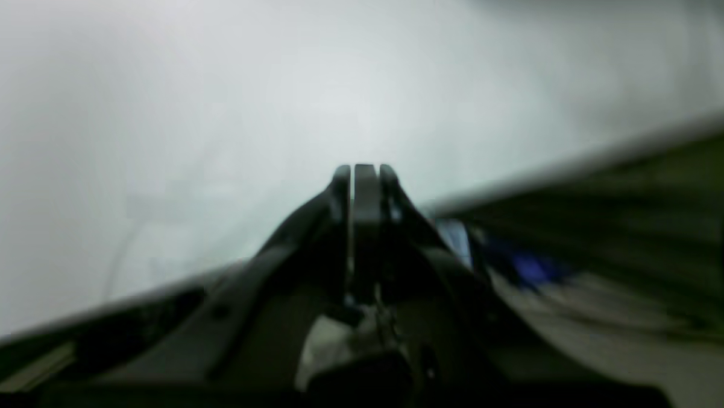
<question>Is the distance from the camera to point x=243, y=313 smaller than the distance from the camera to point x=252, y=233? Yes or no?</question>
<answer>yes</answer>
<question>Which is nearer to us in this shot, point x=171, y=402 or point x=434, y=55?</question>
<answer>point x=171, y=402</answer>
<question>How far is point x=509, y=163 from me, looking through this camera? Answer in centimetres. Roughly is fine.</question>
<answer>17</answer>
